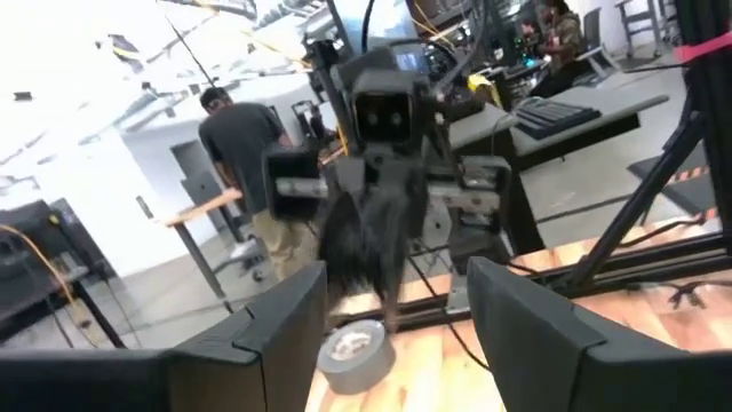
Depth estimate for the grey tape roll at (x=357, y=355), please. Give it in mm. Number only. 637
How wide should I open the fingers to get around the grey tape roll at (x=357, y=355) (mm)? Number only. 121
